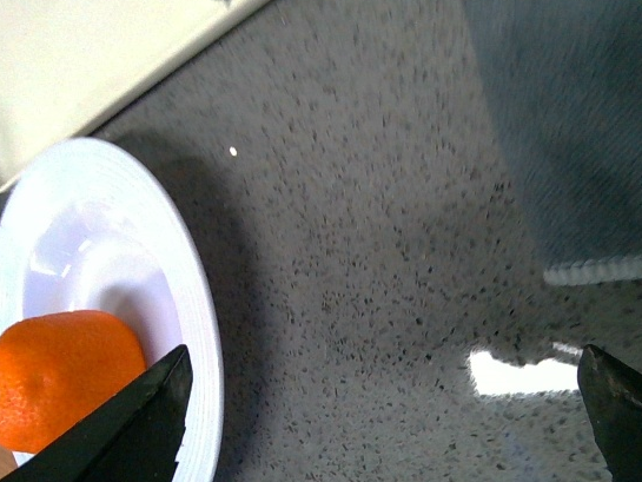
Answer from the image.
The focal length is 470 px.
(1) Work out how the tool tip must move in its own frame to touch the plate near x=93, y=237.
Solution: left: 15.2 cm, down: 6.1 cm, forward: 16.7 cm
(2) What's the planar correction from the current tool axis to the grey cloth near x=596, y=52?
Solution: right: 6.4 cm, up: 5.3 cm
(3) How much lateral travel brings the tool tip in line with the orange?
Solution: left: 13.8 cm
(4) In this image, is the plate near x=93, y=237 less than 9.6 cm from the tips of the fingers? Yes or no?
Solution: no
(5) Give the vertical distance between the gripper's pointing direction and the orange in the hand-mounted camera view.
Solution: down: 8.3 cm
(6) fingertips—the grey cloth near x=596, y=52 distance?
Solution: 10.5 cm
